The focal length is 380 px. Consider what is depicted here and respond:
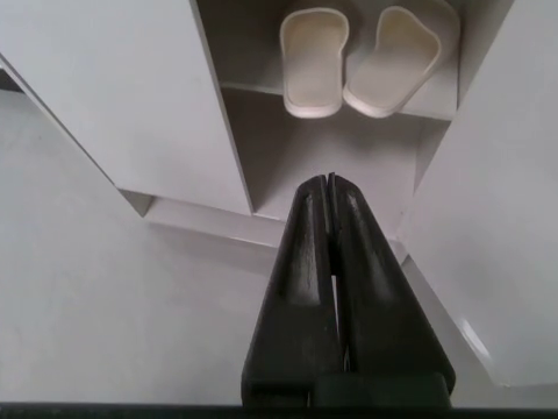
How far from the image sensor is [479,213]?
0.41 metres

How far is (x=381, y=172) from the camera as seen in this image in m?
0.72

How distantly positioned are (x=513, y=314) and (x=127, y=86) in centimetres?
50.9

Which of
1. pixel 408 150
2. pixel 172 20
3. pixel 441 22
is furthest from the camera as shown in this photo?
pixel 408 150

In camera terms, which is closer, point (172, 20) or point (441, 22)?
point (172, 20)

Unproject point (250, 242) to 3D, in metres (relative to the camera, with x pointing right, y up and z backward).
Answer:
(-0.061, -0.072, -0.859)

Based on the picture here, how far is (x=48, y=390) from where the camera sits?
0.77 meters

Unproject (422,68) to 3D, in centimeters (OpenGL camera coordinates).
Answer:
(19.3, 18.9, -50.4)

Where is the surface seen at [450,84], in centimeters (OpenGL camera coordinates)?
(23.3, 17.0, -50.8)

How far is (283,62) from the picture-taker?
0.52 meters

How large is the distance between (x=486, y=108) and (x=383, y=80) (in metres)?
0.17

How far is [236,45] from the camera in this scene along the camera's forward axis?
1.821 feet

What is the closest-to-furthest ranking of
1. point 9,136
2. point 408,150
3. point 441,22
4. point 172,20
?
point 172,20, point 441,22, point 408,150, point 9,136

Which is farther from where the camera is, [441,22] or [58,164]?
[58,164]

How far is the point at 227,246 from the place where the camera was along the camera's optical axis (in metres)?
0.86

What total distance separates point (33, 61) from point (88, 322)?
54.5cm

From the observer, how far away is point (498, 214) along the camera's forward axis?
0.38 metres

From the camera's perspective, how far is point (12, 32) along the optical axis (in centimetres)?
43.0

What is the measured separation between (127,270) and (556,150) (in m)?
0.80

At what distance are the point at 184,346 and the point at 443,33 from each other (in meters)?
0.71

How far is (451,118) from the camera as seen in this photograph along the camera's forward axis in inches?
19.26

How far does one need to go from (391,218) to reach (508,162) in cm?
34.6

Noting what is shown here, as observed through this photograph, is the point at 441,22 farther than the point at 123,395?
No
